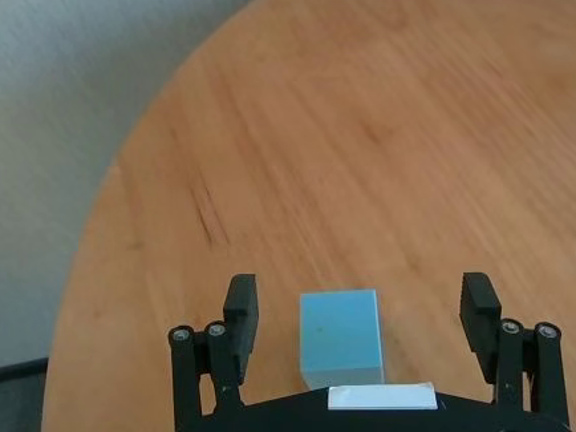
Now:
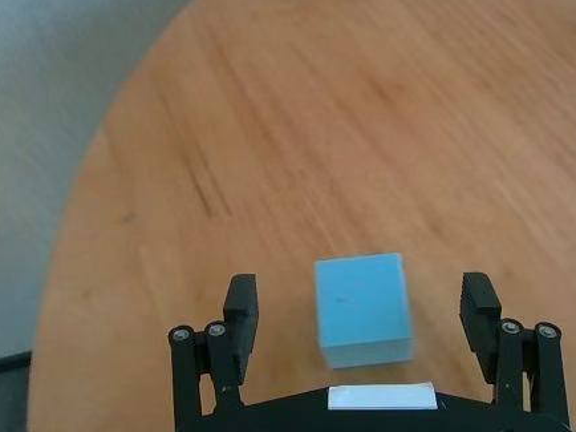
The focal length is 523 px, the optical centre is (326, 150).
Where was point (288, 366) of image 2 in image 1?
[274, 387]
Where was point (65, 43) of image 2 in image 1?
[86, 71]
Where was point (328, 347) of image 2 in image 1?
[309, 372]
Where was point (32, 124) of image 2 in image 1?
[52, 144]
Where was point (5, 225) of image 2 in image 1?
[22, 237]
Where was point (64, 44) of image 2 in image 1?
[85, 72]
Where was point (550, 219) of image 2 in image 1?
[518, 261]
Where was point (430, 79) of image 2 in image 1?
[418, 124]
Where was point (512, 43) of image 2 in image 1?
[496, 92]
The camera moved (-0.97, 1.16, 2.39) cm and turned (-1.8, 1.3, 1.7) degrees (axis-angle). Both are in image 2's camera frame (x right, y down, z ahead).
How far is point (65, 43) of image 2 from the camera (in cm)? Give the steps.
In image 1: (86, 71)
Lens distortion: small
With the camera's turn undone = (86, 71) rotated by (1.8, -1.3, -1.7) degrees = (68, 61)
Disparity in y = 61 - 43 = 18 px
Pixels from centre = 61 - 150 = -89 px
Depth = (focal length * move down - pixels from centre * move ahead) / disparity = (523 * 1.16 - (-89) * 2.39) / 18 = (606.68 - (-212.71)) / 18 = 819.39 / 18 = 45.5 cm
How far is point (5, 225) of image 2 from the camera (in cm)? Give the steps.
In image 1: (22, 237)
Lens distortion: small
With the camera's turn undone = (22, 237) rotated by (1.8, -1.3, -1.7) degrees = (10, 230)
Disparity in x = 10 - 5 = 5 px, too small to triangulate
Depth by eye ≈ 64.3 cm
